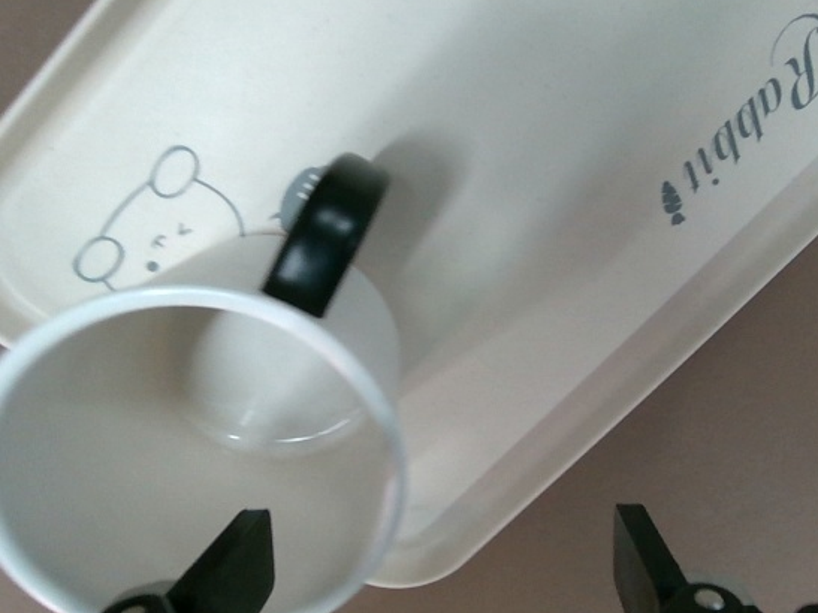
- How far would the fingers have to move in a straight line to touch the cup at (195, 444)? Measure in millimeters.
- 96 millimeters
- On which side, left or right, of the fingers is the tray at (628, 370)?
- right
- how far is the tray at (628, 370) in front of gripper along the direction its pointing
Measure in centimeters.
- 7.0 centimeters
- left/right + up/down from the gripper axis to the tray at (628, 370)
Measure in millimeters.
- 68 millimeters right, 29 millimeters up
